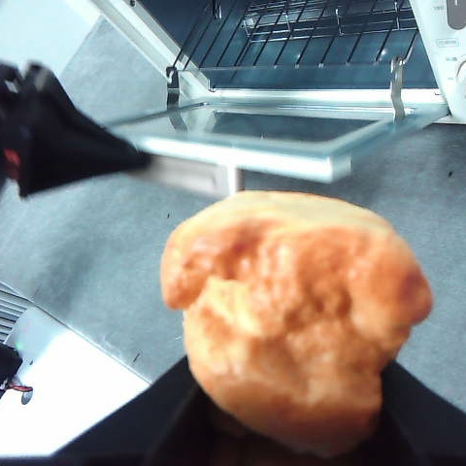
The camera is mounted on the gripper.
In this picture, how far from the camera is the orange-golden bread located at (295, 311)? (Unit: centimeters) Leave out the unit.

7

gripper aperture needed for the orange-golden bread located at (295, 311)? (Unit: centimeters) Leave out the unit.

5

